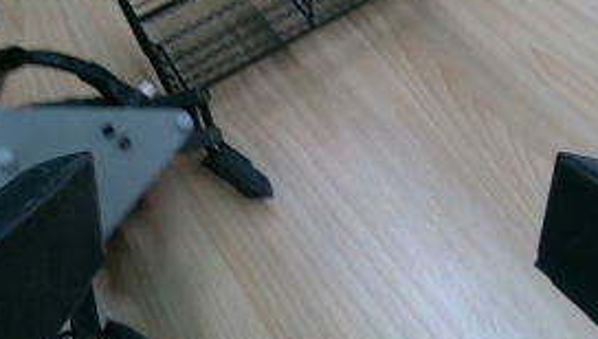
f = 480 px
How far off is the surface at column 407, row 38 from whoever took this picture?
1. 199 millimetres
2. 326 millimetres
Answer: 2
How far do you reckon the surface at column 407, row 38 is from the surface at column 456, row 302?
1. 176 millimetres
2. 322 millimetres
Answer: 1
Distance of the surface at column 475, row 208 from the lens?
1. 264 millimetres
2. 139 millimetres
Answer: 1
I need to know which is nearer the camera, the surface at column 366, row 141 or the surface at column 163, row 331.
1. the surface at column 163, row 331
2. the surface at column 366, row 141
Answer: 1
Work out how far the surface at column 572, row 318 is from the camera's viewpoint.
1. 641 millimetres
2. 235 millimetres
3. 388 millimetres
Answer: 2
